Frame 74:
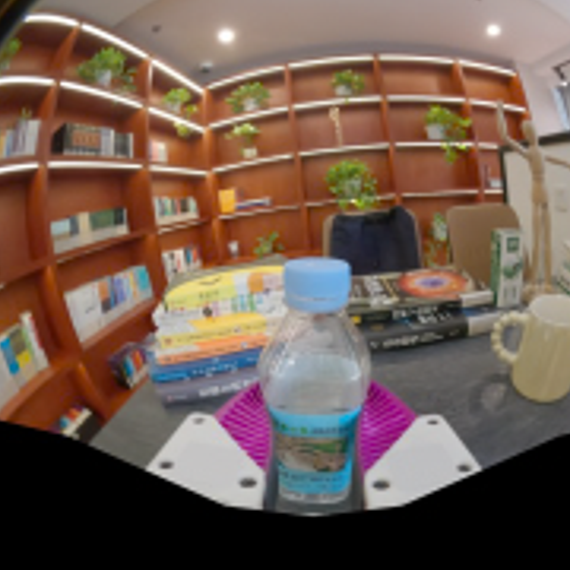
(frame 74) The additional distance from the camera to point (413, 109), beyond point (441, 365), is 1.60 metres.
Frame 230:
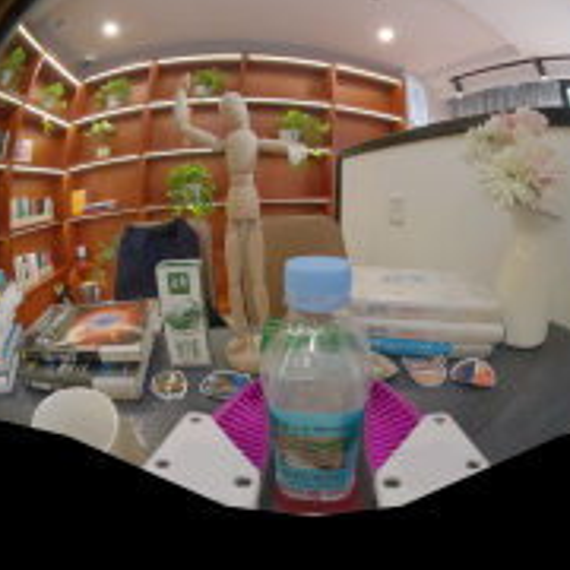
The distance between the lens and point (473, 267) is 0.55 metres.
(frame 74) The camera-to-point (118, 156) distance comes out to 1.26 metres.
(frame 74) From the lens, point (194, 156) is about 2.33 metres away.
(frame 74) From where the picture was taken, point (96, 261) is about 1.42 metres away.
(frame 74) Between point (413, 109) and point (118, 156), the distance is 2.32 metres.
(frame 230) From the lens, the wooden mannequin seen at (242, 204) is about 0.29 metres away.
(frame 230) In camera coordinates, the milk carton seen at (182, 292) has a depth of 0.31 metres.
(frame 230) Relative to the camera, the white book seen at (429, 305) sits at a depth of 0.31 metres.
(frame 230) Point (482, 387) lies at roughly 0.24 metres from the camera.
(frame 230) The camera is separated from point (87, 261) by 2.07 metres.
